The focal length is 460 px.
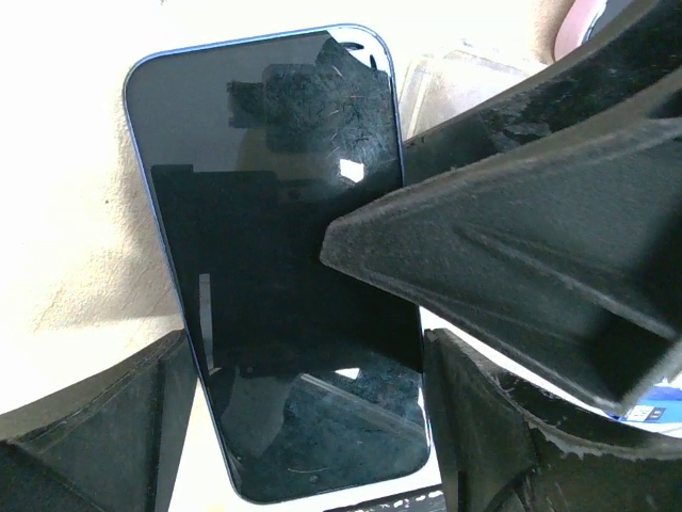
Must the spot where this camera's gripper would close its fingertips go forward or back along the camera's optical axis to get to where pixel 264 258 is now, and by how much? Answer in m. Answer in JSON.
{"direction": "back", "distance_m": 0.021}

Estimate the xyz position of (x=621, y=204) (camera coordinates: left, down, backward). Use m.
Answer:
(-0.054, -0.010, -0.087)

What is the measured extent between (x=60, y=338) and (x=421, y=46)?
15.2 cm

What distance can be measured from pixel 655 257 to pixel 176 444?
0.122 metres

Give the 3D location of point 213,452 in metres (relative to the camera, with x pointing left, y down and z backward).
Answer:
(0.056, 0.087, -0.200)

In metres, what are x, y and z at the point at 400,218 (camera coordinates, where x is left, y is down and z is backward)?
(-0.014, -0.009, -0.106)

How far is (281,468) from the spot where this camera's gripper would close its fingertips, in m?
0.048

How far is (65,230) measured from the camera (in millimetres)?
129

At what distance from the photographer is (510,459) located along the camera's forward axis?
0.078 m

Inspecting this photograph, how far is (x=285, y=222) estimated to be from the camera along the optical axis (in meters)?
0.125

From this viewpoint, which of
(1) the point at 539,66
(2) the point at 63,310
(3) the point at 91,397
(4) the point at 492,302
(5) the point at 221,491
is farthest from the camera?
(5) the point at 221,491

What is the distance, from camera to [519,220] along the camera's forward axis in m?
0.096

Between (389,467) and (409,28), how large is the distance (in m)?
0.149

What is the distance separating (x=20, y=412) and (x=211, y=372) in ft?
0.198

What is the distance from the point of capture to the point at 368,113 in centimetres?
12.0

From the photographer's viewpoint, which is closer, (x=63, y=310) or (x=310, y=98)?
(x=310, y=98)

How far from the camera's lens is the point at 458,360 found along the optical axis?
0.112m

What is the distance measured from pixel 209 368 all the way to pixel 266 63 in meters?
0.088

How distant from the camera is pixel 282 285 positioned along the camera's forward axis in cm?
13.0

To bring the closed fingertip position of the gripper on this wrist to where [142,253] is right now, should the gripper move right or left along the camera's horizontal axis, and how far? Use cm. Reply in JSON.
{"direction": "left", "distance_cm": 5.3}

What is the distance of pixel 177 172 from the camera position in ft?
0.390

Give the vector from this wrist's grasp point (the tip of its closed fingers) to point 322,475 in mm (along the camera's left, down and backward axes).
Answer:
(-2, 50, -10)

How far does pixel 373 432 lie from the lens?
153mm

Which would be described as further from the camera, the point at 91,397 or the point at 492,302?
the point at 492,302

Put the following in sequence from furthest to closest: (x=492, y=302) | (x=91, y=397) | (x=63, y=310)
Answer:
(x=63, y=310)
(x=492, y=302)
(x=91, y=397)

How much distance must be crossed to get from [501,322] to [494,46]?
0.113 m

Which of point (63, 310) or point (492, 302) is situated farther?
point (63, 310)
